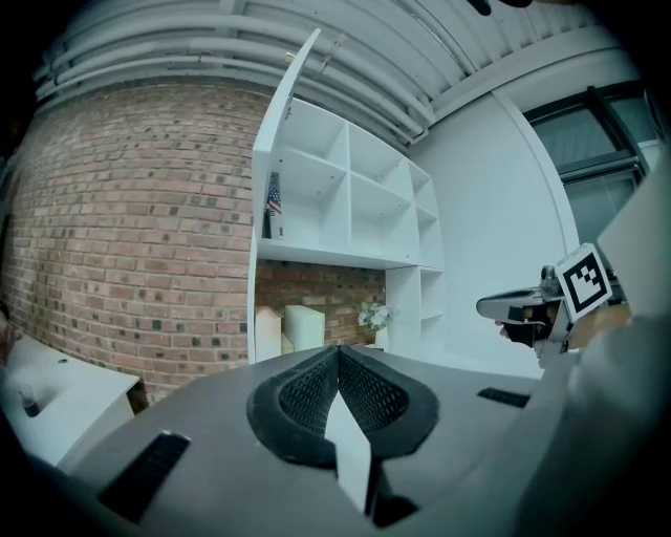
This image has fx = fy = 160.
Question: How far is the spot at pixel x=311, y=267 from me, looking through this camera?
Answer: Its depth is about 765 millimetres.

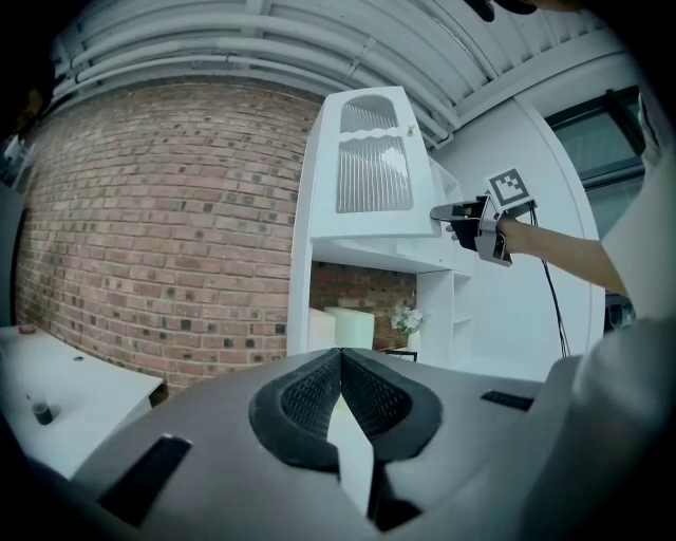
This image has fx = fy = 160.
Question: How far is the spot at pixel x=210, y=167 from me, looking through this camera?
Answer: Its depth is about 526 millimetres.

